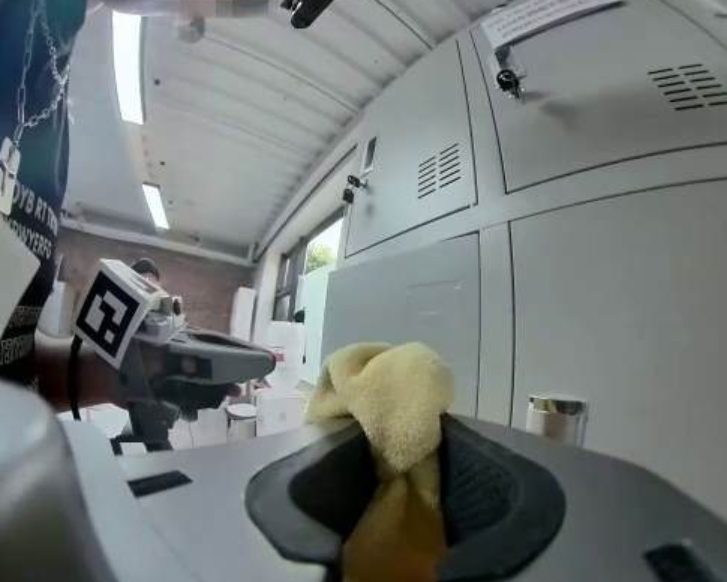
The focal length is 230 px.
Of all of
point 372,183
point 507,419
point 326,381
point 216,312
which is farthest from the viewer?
point 216,312

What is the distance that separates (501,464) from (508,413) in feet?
0.39

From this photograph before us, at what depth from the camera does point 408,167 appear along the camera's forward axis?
315 millimetres

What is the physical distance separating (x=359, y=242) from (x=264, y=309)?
3.78 metres

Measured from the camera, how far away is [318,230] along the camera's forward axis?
2.92 metres

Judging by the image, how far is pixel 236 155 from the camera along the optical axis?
210.3 cm

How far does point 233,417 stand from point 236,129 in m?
2.71

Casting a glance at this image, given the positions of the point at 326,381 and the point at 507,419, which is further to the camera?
the point at 507,419

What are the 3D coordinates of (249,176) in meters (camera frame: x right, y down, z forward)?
(-1.356, -1.321, 2.446)

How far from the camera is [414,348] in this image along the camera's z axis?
10.2 centimetres

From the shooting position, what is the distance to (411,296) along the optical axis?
25.1 centimetres

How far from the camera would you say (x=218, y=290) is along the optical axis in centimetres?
427.6

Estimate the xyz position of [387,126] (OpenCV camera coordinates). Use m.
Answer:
(0.036, -0.331, 0.403)

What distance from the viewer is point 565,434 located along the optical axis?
0.10 metres

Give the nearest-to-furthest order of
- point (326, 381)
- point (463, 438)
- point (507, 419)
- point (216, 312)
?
point (463, 438) < point (326, 381) < point (507, 419) < point (216, 312)

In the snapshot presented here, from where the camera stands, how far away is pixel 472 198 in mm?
208

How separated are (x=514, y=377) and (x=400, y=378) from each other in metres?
0.11

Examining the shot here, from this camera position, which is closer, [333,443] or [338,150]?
[333,443]

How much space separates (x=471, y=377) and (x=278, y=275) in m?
4.13

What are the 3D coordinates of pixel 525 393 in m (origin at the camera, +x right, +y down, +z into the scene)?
(0.118, 0.077, 0.131)

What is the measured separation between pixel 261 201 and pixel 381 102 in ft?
9.84

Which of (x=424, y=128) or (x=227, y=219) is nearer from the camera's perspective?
(x=424, y=128)

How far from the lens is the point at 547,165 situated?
14.5 centimetres
